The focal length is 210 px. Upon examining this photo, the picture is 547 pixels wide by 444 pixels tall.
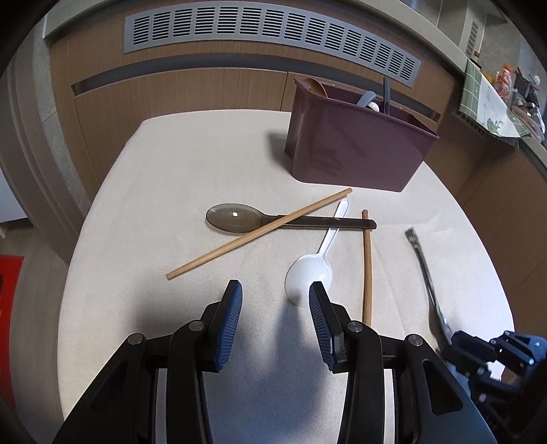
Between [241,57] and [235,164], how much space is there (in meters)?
0.226

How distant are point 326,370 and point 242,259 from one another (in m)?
0.107

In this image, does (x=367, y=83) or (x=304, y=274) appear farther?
(x=367, y=83)

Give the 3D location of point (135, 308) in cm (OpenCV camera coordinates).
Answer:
(-10.3, 5.8, 12.3)

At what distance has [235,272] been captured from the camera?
15.7 cm

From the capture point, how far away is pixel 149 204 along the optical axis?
184 mm

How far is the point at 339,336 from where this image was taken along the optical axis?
7.2cm

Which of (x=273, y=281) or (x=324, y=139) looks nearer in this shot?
(x=273, y=281)

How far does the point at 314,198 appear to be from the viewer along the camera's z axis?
0.224 metres

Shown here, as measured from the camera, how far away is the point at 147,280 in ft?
0.455

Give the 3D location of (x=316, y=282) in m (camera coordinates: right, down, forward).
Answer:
(0.024, 0.030, 0.118)

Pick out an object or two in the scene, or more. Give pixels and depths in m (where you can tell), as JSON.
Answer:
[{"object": "dark translucent spoon", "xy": [236, 217], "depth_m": 0.178}, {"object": "bin", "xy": [352, 143], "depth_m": 0.198}, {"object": "white plastic spoon", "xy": [309, 273], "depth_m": 0.157}, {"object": "beige cloth", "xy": [170, 170], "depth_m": 0.219}, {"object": "grey vent", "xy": [273, 30]}]

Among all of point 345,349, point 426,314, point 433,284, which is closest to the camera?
point 345,349

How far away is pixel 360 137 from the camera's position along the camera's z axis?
191mm

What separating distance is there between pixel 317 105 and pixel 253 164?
0.356ft

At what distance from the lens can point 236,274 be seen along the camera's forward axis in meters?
0.156

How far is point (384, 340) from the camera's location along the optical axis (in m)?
0.071

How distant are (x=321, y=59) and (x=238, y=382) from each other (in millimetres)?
459
